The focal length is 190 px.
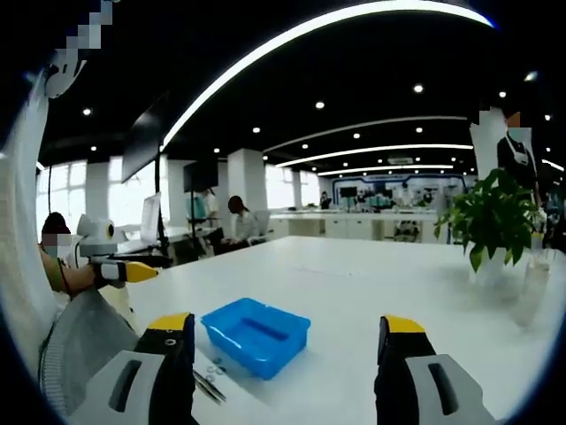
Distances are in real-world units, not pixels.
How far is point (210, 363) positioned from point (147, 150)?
859 mm

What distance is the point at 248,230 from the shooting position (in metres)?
2.34

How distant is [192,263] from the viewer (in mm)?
813

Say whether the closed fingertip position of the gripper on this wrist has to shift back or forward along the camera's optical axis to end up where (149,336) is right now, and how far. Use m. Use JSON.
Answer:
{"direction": "back", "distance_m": 0.040}

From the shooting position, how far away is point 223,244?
2.50 m

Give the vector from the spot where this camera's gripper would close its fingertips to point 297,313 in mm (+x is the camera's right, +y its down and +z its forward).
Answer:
(24, 136, 270)

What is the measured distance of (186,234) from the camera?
6.623 ft

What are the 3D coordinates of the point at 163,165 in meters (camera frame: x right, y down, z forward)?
(-2.873, -1.460, 3.550)

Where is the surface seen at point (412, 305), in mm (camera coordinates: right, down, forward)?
(306, 187, 345)

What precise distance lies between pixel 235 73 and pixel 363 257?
6.505 ft

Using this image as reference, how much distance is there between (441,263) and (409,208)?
444.1 centimetres

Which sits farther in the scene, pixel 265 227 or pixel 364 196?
pixel 364 196

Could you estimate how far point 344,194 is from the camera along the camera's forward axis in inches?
195.74

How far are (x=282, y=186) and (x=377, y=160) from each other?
2.96m

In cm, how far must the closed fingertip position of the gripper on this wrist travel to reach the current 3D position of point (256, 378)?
18.8

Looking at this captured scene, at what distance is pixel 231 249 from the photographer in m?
2.37

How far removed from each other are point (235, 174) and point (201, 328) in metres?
4.31

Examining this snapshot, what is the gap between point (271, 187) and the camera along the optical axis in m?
4.99

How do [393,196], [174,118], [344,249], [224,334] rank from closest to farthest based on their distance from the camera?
[224,334], [344,249], [174,118], [393,196]

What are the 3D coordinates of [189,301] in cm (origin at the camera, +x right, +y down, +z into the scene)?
(-26.8, 20.8, 44.7)

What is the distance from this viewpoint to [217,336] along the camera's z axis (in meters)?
0.26

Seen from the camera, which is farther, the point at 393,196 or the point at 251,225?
the point at 393,196

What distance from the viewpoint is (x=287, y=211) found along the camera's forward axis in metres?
5.17

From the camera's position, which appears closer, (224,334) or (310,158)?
(224,334)

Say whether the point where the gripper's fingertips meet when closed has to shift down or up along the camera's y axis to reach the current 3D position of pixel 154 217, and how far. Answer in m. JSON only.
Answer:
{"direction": "up", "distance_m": 0.110}

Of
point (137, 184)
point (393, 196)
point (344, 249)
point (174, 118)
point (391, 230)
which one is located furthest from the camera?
point (393, 196)

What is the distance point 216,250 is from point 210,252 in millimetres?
105
